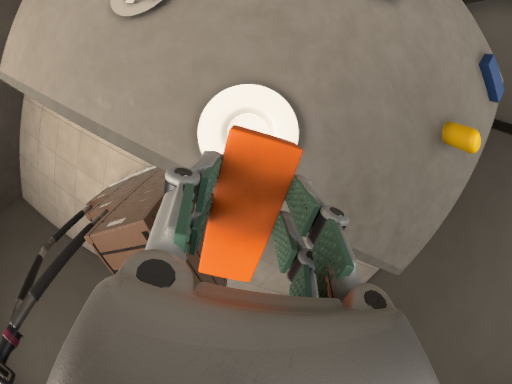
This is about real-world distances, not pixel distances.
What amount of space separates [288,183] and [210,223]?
2.54 inches

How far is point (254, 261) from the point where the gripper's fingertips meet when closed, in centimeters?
6.1

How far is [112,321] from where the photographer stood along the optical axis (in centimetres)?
2.1

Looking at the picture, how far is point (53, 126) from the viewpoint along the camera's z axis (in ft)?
3.309

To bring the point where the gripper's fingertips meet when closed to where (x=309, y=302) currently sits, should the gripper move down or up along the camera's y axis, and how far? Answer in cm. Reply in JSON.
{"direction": "down", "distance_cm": 1.8}

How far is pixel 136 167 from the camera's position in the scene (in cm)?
121.8

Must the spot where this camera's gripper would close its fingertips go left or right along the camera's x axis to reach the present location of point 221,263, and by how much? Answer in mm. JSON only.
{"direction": "left", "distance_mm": 26}

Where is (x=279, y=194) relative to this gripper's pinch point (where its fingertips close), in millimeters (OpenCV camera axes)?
(21, -8, 11)

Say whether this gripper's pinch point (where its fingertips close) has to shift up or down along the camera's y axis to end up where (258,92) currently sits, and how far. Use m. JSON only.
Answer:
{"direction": "up", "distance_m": 0.195}

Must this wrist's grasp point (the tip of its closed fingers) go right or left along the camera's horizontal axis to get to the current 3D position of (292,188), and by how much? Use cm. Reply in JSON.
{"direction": "right", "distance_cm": 2.9}

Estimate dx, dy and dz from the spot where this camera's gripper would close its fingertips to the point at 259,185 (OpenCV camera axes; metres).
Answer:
(0.007, -0.014, 0.007)

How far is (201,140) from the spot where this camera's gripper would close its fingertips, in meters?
0.291

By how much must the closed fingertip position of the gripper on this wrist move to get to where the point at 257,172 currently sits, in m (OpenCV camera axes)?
(0.005, -0.023, 0.003)

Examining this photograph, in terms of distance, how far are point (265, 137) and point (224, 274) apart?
0.407 feet

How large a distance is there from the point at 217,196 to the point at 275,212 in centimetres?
4.3

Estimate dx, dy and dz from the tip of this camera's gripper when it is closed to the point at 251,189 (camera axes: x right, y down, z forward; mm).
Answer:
(1, -12, 8)

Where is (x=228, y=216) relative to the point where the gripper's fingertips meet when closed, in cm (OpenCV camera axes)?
(-1.6, 0.8, 1.6)

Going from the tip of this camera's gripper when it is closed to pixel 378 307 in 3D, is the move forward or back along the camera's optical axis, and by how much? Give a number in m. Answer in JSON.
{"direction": "back", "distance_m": 0.088}

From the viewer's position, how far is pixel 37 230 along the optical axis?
1.195 metres

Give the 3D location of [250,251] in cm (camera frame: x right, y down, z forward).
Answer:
(-0.5, 4.9, 16.0)
